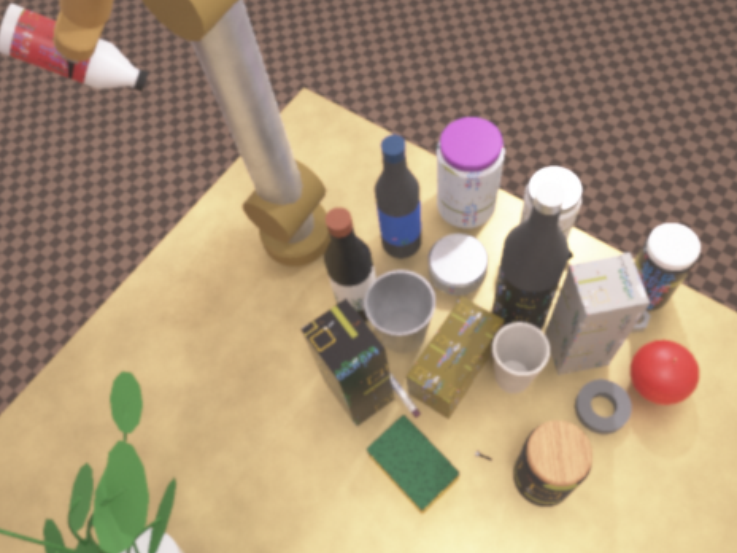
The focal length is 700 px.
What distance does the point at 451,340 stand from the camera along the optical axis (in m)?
0.88

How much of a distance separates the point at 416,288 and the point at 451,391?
0.478 feet

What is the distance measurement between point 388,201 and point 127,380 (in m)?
0.38

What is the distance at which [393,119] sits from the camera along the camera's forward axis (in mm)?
2027

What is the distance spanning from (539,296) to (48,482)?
0.68 meters

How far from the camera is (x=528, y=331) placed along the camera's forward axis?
0.86 metres

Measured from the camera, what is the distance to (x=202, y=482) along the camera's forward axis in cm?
90.0

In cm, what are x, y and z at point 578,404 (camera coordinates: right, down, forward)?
(26.7, 16.2, 88.4)

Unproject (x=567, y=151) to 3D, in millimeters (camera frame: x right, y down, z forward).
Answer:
(550, -344, 1925)

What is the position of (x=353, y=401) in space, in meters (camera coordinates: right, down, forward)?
(-0.018, 0.147, 0.825)

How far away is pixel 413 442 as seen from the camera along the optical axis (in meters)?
0.86

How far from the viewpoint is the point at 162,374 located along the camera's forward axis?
0.97 metres

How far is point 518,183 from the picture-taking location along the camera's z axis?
1.89 metres

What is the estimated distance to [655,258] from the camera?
84.5cm

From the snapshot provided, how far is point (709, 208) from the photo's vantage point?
180.8 centimetres

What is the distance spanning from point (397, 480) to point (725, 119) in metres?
1.59

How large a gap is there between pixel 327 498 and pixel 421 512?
120 millimetres

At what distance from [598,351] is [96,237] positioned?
150.1cm
